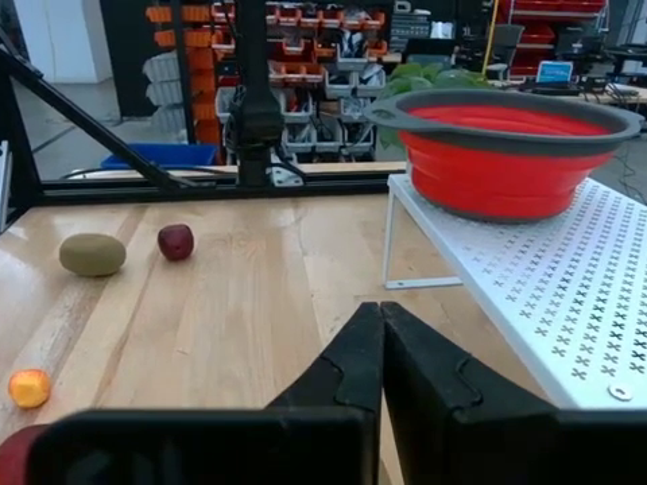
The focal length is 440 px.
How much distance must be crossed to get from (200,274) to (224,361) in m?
0.162

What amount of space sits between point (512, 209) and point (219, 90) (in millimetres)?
2401

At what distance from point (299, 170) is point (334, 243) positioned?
0.782ft

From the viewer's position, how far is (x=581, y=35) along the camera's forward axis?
4.791 meters

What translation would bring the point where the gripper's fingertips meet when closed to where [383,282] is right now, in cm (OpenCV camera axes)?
(6.0, 2.9, 41.6)

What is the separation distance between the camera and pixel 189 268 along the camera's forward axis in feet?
1.802

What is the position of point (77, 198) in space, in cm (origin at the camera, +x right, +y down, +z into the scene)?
(-40.4, -7.2, 71.8)

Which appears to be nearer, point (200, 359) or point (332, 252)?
point (200, 359)

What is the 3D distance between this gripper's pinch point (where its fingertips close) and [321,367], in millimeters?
41

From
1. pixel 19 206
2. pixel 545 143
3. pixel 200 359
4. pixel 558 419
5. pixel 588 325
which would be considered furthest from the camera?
pixel 19 206

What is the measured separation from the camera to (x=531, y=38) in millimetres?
4736

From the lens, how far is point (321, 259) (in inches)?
22.61

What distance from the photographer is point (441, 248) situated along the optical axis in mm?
328

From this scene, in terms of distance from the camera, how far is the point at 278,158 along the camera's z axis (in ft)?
2.670

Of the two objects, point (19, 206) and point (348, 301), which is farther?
point (19, 206)

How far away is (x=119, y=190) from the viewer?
73.5cm

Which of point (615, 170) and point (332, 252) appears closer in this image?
point (332, 252)

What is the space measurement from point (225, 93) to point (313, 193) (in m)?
1.845

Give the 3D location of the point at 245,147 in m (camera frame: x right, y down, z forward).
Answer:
(-0.129, -0.159, 0.730)

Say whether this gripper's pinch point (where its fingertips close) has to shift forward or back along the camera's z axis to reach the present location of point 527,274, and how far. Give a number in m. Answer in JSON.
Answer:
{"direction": "forward", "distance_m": 0.174}

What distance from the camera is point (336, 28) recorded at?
221.1 centimetres

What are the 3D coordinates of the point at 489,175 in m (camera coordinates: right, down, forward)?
(0.122, -0.049, 0.314)

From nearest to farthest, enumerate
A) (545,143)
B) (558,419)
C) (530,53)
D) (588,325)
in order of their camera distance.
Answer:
(558,419), (588,325), (545,143), (530,53)

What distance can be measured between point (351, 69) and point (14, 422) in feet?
7.272

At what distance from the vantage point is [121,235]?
0.630 m

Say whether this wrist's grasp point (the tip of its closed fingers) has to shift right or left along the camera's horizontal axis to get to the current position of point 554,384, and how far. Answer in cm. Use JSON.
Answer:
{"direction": "right", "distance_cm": 9.6}

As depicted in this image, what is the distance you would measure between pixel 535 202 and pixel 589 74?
10.968 ft
